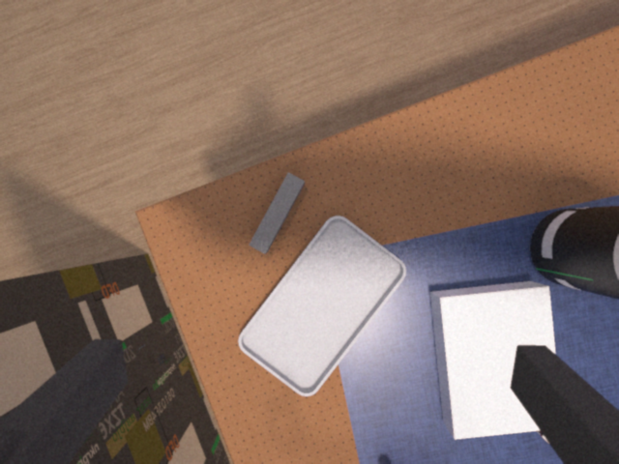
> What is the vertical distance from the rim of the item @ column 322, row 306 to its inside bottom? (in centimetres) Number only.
0.9
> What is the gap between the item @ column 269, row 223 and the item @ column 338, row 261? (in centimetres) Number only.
2.4
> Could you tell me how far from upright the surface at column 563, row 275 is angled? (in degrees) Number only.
1
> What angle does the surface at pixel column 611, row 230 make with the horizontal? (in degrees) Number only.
90
